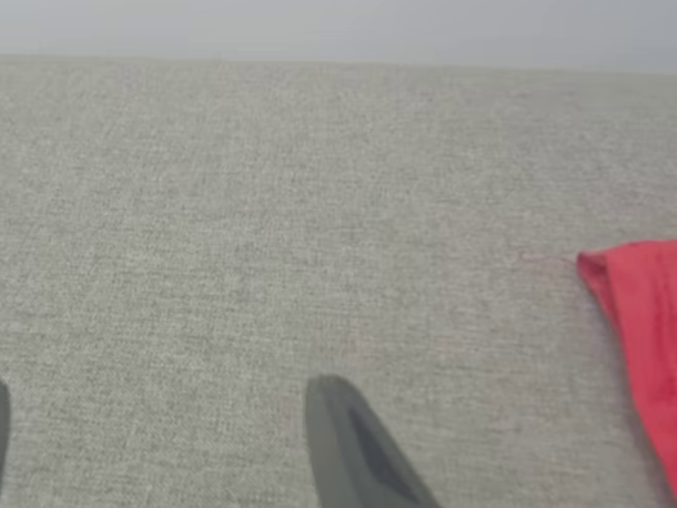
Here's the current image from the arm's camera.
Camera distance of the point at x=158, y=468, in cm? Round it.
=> 16
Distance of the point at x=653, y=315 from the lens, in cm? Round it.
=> 20
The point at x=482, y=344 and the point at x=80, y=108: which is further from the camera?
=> point at x=80, y=108
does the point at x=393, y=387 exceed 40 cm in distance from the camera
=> nope
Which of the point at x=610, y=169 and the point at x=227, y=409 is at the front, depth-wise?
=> point at x=227, y=409
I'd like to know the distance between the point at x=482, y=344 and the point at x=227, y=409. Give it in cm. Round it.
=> 7
